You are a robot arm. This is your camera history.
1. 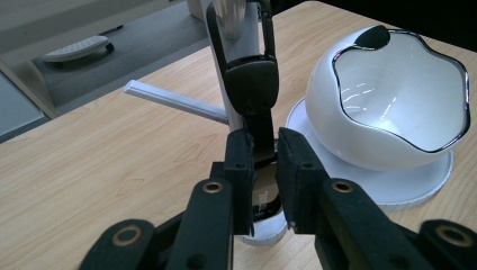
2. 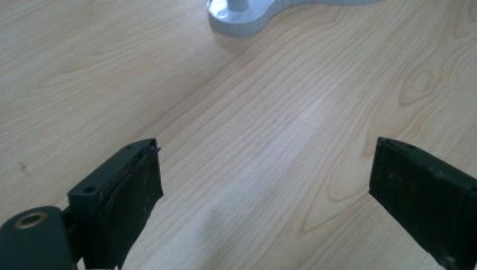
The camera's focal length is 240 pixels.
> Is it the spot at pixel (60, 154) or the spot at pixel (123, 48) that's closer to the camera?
spot at pixel (60, 154)
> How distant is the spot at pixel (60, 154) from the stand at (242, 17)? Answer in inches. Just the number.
7.3
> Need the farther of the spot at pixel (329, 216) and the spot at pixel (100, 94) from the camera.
spot at pixel (100, 94)
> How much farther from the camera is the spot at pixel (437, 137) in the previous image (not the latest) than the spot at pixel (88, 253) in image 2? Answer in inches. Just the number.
5.7
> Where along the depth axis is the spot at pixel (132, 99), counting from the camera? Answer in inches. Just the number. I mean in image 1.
14.4
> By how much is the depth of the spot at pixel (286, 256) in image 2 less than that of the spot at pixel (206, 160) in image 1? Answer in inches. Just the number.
5.3
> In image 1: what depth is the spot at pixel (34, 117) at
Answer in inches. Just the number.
46.2
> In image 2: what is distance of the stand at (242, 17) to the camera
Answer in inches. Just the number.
8.6
